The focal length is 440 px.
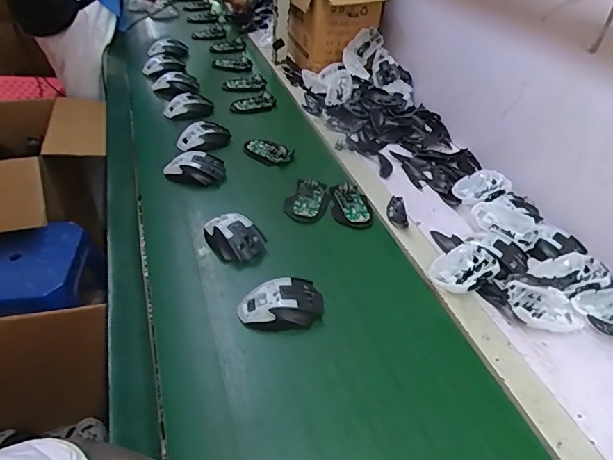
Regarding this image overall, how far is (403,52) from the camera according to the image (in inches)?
47.49

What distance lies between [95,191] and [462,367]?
3.450 ft

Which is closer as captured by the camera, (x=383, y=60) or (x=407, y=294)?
(x=407, y=294)

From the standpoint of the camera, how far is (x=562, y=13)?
28.59 inches

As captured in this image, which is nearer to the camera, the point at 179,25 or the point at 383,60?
the point at 383,60

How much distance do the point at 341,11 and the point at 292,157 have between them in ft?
1.494

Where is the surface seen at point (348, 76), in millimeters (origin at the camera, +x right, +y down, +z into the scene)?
(109, -396, 1140)

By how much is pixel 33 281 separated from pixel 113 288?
0.591 meters

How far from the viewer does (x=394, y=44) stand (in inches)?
47.83

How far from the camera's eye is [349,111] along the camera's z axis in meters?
1.095

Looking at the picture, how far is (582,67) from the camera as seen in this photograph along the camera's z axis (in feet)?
2.303

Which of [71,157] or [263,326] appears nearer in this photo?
[263,326]

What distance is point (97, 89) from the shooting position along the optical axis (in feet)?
4.448

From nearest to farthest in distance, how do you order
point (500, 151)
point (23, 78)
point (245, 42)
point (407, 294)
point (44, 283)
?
point (407, 294) → point (500, 151) → point (44, 283) → point (245, 42) → point (23, 78)

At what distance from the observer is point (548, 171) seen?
2.681 feet

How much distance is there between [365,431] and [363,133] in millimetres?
706

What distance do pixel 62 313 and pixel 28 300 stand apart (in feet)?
1.084

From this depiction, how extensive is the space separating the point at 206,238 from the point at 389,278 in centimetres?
30.1

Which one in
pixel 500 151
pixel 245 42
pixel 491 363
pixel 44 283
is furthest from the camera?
pixel 245 42

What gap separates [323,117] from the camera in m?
1.090

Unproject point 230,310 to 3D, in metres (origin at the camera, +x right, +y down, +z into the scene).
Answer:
(-0.108, 0.113, 0.624)

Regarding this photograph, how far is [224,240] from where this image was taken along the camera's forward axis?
70.3cm

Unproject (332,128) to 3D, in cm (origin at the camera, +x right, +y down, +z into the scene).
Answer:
(6.2, -24.0, 104.8)
